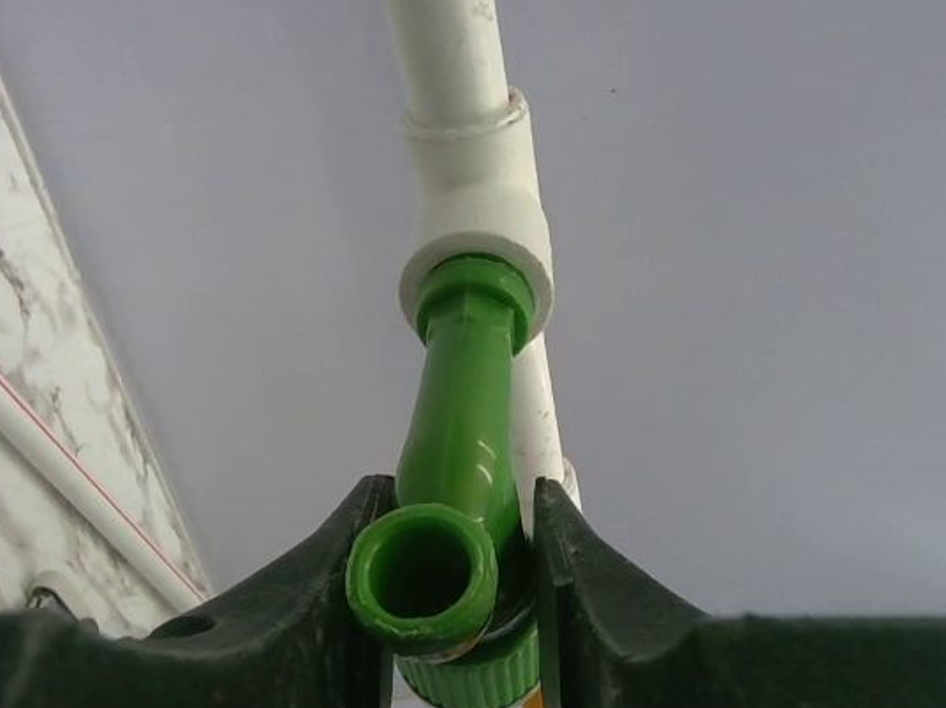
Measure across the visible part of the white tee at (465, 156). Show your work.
Real size ≈ 3.2 cm
Edge pixels: (410, 160), (533, 153)
Apparent size = √((533 − 410)² + (160 − 153)²) = 123 px
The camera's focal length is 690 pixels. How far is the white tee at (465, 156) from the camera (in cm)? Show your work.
Distance = focal length × real size ÷ apparent size = 690 × 3.2 ÷ 123 = 18.0 cm
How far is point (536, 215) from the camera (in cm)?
17.4
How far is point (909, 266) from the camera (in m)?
0.603
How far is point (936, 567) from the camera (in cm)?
73.2
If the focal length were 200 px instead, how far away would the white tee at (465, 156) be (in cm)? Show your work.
Distance = focal length × real size ÷ apparent size = 200 × 3.2 ÷ 123 = 5.2 cm
